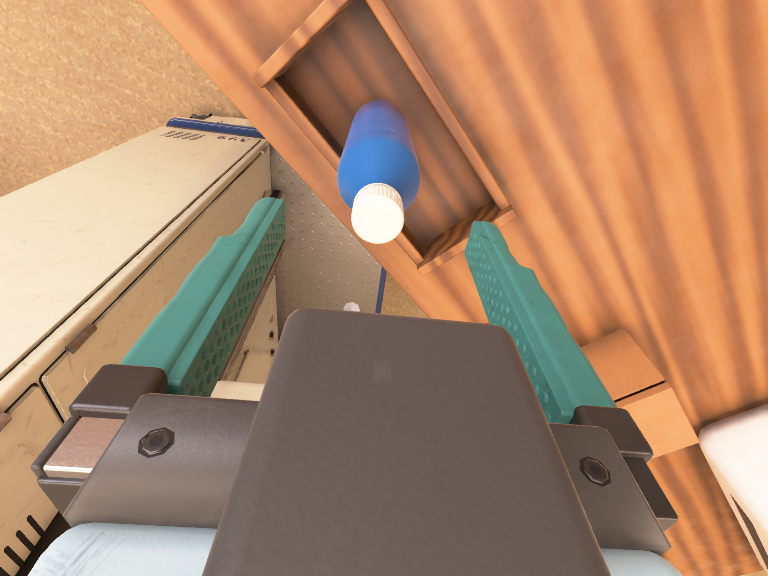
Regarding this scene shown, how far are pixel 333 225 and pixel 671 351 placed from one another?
822 mm

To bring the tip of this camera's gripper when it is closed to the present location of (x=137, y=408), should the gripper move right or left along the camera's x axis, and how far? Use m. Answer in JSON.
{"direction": "left", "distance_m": 0.036}

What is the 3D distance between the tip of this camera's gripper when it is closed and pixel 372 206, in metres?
0.02

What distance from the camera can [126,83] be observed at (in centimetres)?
101.6

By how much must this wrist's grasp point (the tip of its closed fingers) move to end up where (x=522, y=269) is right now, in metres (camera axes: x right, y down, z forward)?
(0.051, 0.020, -0.035)

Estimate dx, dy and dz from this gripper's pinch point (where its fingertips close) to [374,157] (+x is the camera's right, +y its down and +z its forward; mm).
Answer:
(-3, -46, 43)

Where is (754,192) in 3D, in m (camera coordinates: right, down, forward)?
(0.389, -0.100, 0.396)

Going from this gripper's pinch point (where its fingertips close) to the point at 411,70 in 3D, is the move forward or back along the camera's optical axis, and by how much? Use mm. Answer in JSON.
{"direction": "forward", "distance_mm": 129}

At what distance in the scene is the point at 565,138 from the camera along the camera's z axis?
14.35 inches

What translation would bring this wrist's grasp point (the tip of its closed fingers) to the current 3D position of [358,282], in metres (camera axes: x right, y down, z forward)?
(-0.078, 0.009, 1.024)

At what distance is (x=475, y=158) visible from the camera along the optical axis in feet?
1.09

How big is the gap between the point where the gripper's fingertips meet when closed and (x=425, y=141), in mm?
222

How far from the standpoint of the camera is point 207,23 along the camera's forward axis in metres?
0.31

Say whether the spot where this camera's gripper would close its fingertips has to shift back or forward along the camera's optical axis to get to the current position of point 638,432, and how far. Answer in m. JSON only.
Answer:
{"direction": "back", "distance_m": 0.088}

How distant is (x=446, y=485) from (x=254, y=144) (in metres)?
0.94

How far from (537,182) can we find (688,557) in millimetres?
1096

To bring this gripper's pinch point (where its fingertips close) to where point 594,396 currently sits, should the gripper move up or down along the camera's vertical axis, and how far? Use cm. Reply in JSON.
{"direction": "down", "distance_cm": 5.2}

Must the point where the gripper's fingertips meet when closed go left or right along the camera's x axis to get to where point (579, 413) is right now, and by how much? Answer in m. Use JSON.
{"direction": "right", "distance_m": 0.045}

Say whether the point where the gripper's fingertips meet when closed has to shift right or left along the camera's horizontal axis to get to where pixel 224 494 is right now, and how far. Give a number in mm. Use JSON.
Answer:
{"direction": "left", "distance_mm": 19}

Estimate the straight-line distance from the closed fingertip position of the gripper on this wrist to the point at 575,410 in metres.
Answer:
0.11
